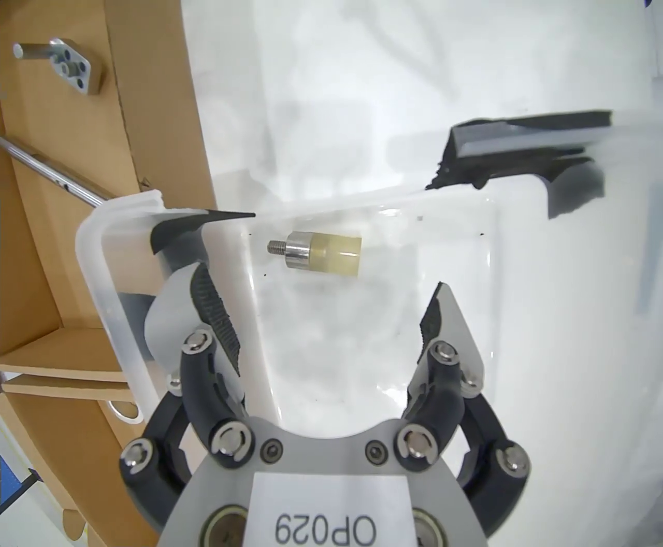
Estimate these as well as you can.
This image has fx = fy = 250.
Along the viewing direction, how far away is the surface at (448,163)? ~6.8 centimeters
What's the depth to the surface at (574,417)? ~17.6 centimeters
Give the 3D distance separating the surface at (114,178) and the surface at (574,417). ~40.1 centimeters
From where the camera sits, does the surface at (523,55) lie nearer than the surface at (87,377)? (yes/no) Yes
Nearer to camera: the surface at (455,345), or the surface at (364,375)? The surface at (455,345)
